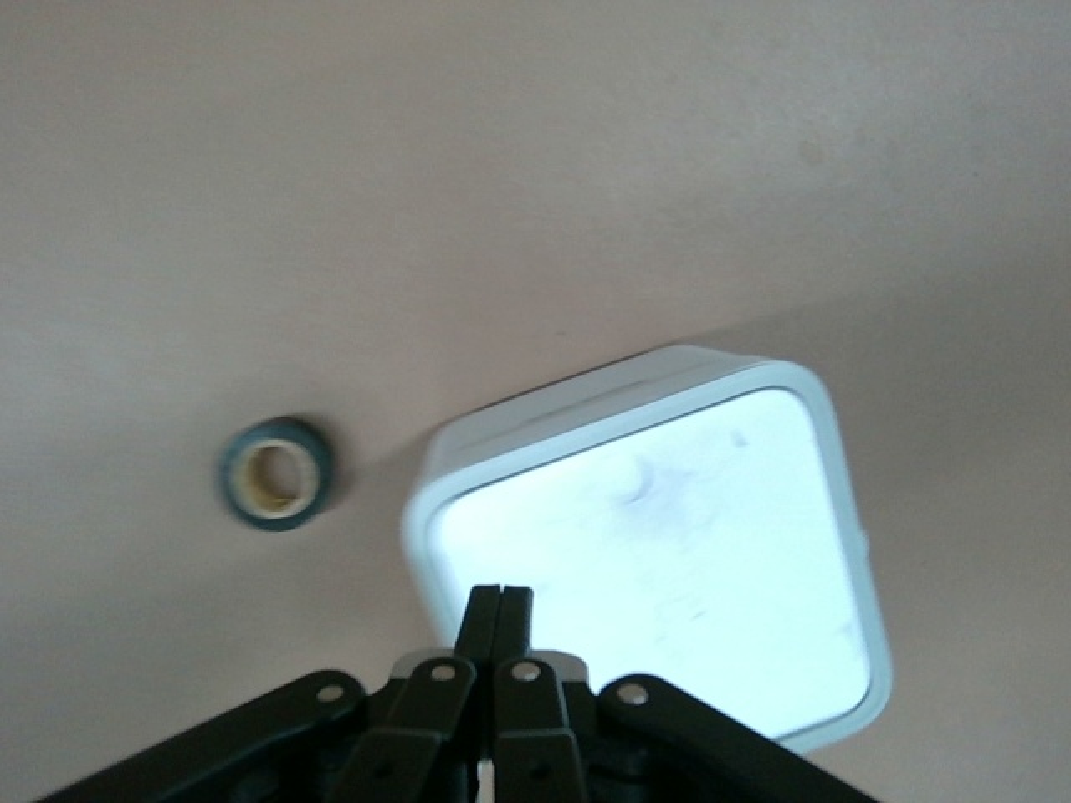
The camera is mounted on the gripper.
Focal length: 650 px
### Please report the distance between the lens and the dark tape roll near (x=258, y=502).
Estimated at 30.6 centimeters.

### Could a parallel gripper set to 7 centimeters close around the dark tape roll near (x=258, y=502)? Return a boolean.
true

